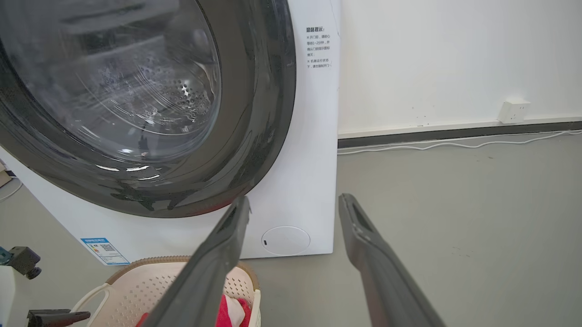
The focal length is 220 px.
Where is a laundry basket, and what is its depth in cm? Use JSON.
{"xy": [134, 289], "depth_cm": 45.1}
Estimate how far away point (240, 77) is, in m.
0.275
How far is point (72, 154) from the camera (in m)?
0.358
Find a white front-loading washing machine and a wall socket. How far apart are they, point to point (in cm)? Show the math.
White front-loading washing machine: pixel (168, 94), depth ≈ 34.4 cm
Wall socket: pixel (516, 107), depth ≈ 89.7 cm
Offset in the image plane ≈ 116.0 cm
Depth offset = 89.7 - 34.4 = 55.3 cm
Distance = sqrt(offset in the image plane^2 + depth offset^2) = sqrt(116.0^2 + 55.3^2) = 128.5 cm
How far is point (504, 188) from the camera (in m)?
0.701
